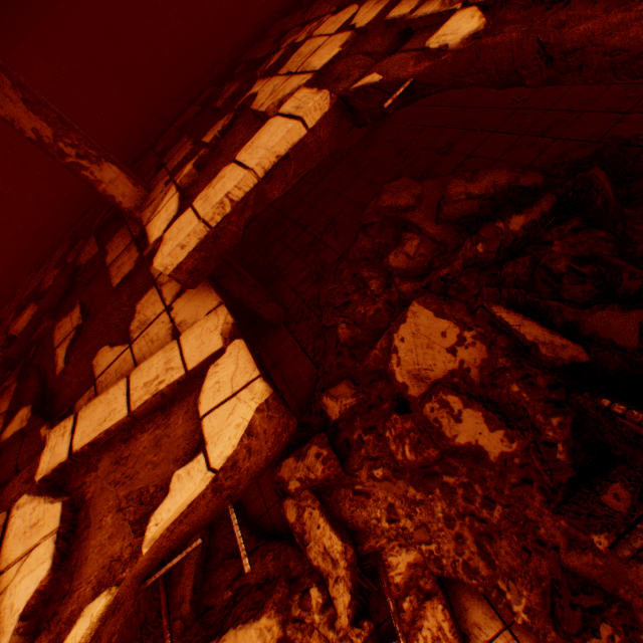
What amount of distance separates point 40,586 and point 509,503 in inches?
135

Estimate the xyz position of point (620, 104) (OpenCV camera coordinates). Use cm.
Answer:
(421, -305, 453)

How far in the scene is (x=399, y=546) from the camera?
10.3ft

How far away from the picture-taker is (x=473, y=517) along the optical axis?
2902 millimetres

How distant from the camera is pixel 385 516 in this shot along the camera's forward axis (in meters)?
3.26

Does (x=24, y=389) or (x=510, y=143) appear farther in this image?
(x=510, y=143)

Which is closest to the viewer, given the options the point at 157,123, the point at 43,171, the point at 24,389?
the point at 24,389

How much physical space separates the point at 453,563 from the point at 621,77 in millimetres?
3576

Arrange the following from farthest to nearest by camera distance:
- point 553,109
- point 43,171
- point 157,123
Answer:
point 43,171, point 157,123, point 553,109

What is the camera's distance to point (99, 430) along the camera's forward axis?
263cm

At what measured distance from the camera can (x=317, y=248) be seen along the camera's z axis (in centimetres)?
672

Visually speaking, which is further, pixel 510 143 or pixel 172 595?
pixel 510 143

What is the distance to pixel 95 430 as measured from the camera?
8.70ft

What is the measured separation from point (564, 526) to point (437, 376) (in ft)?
4.75

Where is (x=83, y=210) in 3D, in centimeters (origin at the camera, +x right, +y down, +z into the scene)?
(-488, -228, 660)

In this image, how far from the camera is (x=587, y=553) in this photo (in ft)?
7.81

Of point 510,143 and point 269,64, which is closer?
point 269,64

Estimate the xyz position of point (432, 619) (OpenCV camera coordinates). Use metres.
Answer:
(0.95, 2.55, 2.75)

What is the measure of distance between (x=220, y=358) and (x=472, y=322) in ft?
7.82

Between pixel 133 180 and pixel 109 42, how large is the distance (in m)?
8.01

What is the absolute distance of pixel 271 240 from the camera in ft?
26.1

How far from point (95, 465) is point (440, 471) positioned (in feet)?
9.97

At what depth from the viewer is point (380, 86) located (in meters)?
2.35
